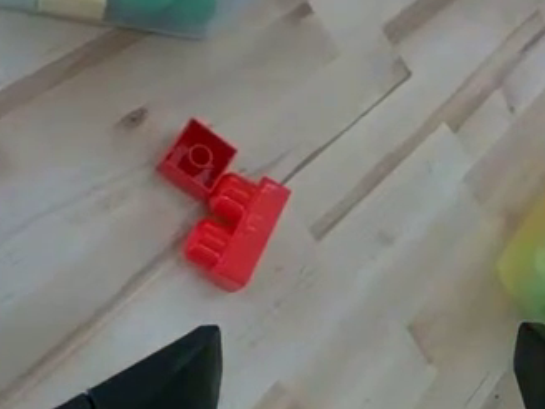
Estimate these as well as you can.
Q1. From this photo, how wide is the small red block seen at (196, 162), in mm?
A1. Best guess: 30 mm.

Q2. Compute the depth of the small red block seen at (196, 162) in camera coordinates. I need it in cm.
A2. Close to 30.9 cm.

